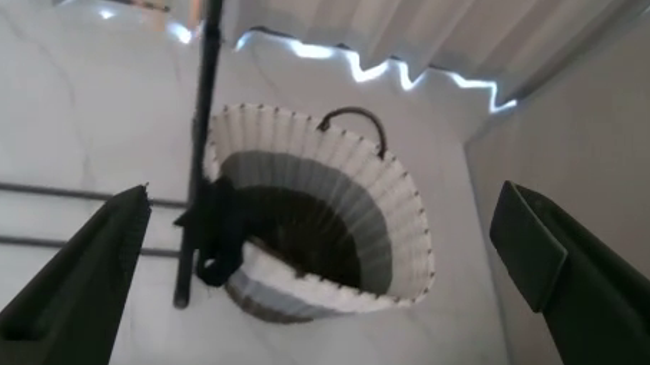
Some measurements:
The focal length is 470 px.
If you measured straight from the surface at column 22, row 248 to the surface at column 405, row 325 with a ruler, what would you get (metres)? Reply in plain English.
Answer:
A straight line from the surface at column 22, row 248 to the surface at column 405, row 325 would be 1.030 metres long.
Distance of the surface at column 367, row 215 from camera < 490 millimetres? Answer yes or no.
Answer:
no
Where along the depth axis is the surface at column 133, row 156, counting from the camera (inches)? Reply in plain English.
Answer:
The surface at column 133, row 156 sits 50.3 inches from the camera.
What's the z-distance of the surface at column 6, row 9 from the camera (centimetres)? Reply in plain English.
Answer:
The surface at column 6, row 9 lies at roughly 135.3 centimetres from the camera.
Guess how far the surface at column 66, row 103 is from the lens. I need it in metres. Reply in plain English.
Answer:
From where the picture was taken, the surface at column 66, row 103 is about 1.281 metres away.
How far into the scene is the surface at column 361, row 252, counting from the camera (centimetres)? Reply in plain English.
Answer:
The z-distance from the camera to the surface at column 361, row 252 is 114.1 centimetres.
